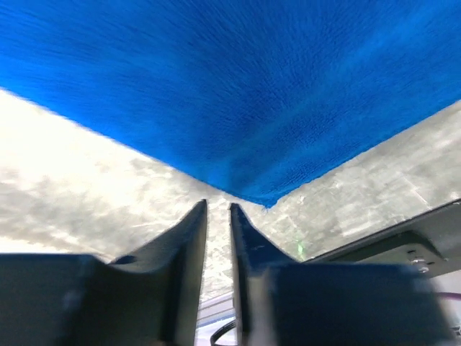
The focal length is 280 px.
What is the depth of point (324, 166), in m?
0.143
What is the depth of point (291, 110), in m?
0.115
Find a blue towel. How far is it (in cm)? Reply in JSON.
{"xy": [253, 95], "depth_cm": 10.7}
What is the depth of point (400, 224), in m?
0.199
